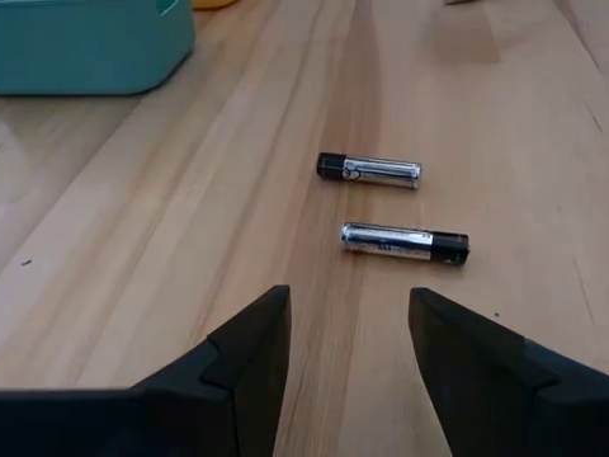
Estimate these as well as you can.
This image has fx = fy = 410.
Give me the depth of the spot at x=324, y=45.
A: 274 mm B: 443 mm
Answer:
A: 274 mm
I'd like the distance from the camera to the spot at x=392, y=201.
A: 112 mm B: 76 mm C: 165 mm D: 51 mm
Answer:
C: 165 mm
How far is the spot at x=99, y=93 to the spot at x=161, y=86?
A: 11 mm B: 37 mm C: 20 mm D: 67 mm
Answer:
B: 37 mm
the camera and the spot at x=99, y=93 more than 100 mm apart?
A: Yes B: No
Answer:
A: Yes
